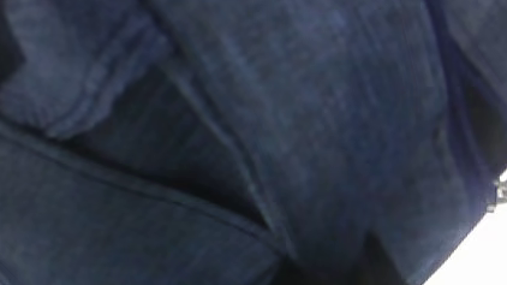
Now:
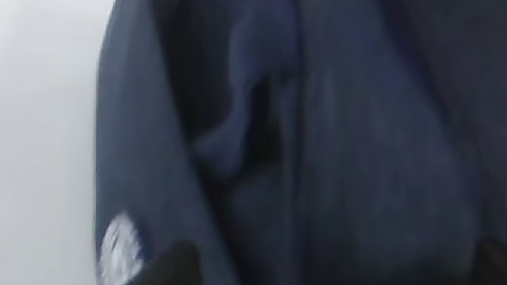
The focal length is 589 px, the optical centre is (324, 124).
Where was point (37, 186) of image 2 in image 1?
out of view
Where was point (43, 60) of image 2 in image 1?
out of view
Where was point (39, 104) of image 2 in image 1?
out of view
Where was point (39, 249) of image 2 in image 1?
out of view
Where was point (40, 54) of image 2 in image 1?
out of view
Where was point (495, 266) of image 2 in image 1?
on the gripper
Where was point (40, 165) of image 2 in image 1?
out of view
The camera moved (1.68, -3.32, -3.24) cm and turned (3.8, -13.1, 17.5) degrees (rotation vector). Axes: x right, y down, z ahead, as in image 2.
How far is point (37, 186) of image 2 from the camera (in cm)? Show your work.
Same point in image 1: out of view, so can't triangulate
Estimated depth: about 29.5 cm
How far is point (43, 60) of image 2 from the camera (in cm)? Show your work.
Same point in image 1: out of view, so can't triangulate
Estimated depth: about 33.8 cm
